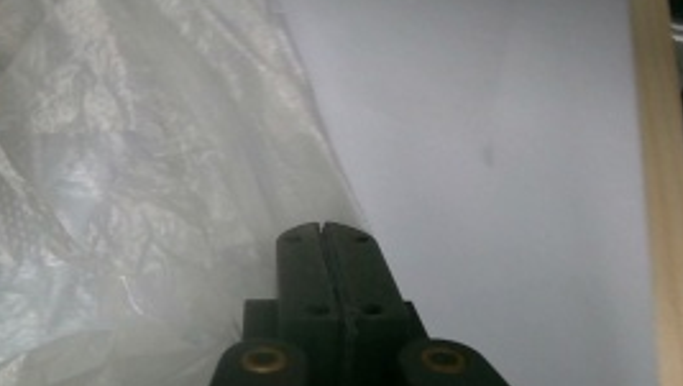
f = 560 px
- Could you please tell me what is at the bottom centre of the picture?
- A black gripper
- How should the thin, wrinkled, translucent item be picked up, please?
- Pinch a fold and lift gently
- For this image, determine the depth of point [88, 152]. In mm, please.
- 122 mm
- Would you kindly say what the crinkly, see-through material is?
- Clear plastic, like a bag
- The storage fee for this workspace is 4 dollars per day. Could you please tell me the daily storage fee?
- 4 dollars
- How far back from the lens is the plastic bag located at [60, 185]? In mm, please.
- 117 mm
